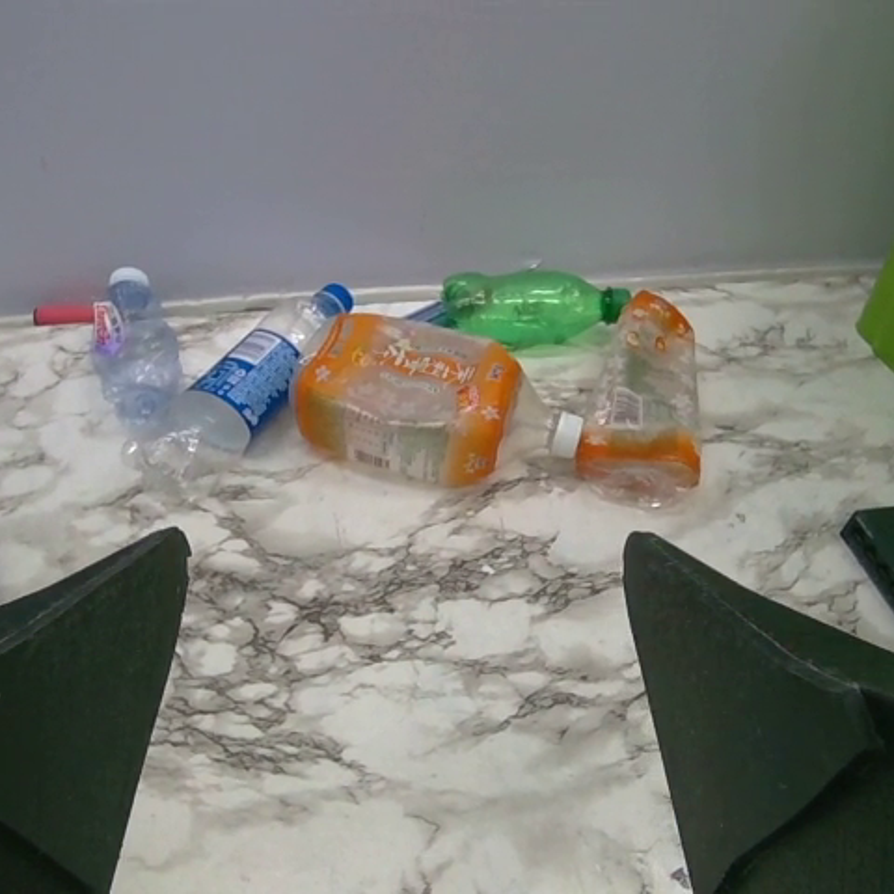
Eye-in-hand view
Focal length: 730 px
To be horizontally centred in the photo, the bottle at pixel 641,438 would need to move left.
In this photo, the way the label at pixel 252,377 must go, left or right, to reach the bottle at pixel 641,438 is right.
